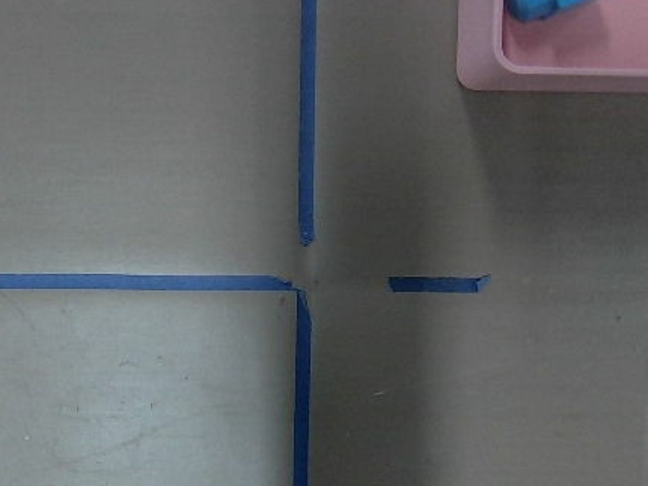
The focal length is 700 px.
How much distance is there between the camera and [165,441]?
0.462 metres

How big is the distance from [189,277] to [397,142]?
0.535ft

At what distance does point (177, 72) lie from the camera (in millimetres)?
451

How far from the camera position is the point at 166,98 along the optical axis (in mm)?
451

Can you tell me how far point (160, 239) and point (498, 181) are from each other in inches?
8.88

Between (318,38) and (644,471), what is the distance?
368 mm

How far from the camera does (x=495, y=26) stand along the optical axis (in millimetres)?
382

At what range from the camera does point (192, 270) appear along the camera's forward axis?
0.458m

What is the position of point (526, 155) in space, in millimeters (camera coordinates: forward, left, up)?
(472, -132, 57)

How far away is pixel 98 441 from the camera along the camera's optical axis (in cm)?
45.8

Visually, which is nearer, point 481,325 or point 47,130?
point 47,130

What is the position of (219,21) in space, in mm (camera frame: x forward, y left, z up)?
(451, 67, 142)

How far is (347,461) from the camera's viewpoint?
47.2 cm

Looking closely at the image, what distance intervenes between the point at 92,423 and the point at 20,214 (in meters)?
0.147

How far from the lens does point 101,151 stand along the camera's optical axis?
1.473ft

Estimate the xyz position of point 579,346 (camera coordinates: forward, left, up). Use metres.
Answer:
(0.481, -0.172, -0.071)

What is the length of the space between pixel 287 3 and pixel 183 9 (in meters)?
0.067

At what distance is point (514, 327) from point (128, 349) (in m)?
0.259

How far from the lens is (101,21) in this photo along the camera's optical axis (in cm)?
44.5
